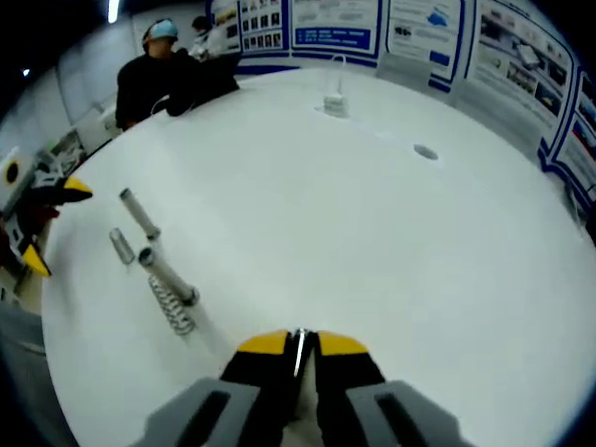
lens-to-table near 280,186 distance (centimetres) = 20.8
the point at 359,297 depth (centimetres) = 13.2
the point at 262,81 distance from lens (centimetres) = 58.8
excess range of the point at 293,231 relative to the point at 224,278 (centimetres) = 2.7
